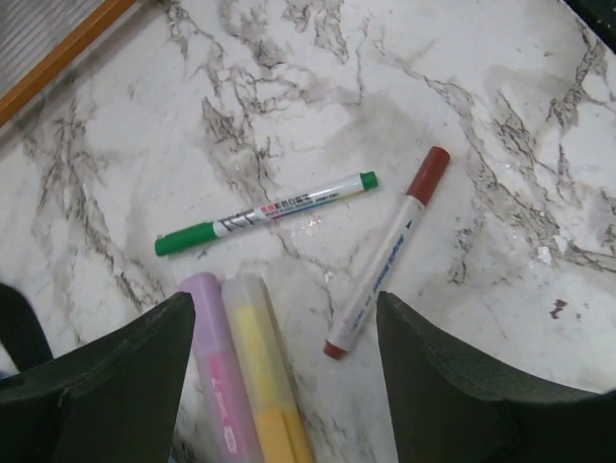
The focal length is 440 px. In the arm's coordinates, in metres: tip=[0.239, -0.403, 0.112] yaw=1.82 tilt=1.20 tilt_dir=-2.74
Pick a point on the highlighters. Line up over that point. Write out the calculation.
Highlighters: at (262, 375)
Spot straight below the gripper: (350, 330)
Offset right in the image ≈ -0.046 m
Offset up in the image ≈ -0.021 m
Image right, in the arm's axes = (cos(yaw), sin(yaw)) = (cos(1.82), sin(1.82)) = (-0.247, 0.969)
Image up, in the arm's axes = (-sin(yaw), cos(yaw)) = (-0.969, -0.247)
Move = offset right * image right + offset up * image up = -0.046 * (-0.247, 0.969) + (-0.021) * (-0.969, -0.247) = (0.032, -0.039) m
New position = tip + move = (0.239, -0.403) + (0.032, -0.039) = (0.271, -0.442) m
Length of the move = sqrt(0.032^2 + (-0.039)^2) = 0.050 m
Lined up already (within 0.02 m)? 0.050 >= 0.02, so no
